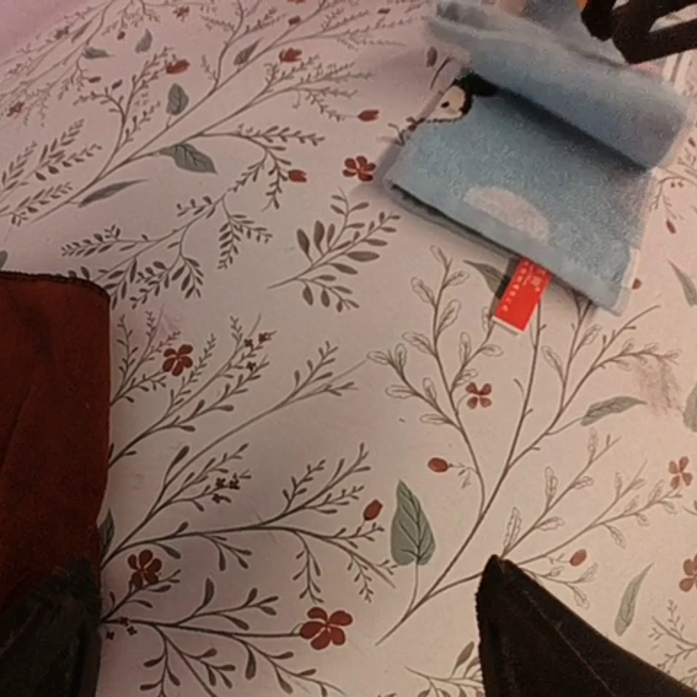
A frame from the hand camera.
Q: Aligning with the blue towel near (532, 156). Lateral correction? Vertical correction?
A: Right: 11.9 cm; up: 7.8 cm.
Q: Compute the distance along the gripper's forward axis from the finger tips to the blue towel near (532, 156).
A: Roughly 16.8 cm.
